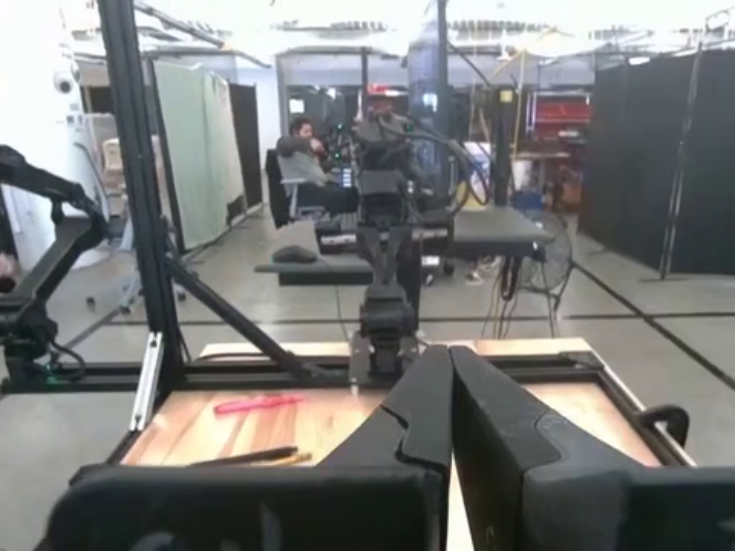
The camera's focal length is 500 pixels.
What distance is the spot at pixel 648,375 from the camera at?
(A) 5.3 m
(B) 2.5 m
(B) 2.5 m
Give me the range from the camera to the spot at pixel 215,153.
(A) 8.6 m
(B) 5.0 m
(B) 5.0 m
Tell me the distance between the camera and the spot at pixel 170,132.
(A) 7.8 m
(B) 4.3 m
(B) 4.3 m
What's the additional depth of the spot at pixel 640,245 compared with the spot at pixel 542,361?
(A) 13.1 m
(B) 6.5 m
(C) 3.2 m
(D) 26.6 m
(C) 3.2 m
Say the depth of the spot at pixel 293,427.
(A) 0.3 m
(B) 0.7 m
(B) 0.7 m
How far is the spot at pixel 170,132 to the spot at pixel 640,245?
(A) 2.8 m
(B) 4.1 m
(B) 4.1 m
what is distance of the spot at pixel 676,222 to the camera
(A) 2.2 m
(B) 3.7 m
(B) 3.7 m
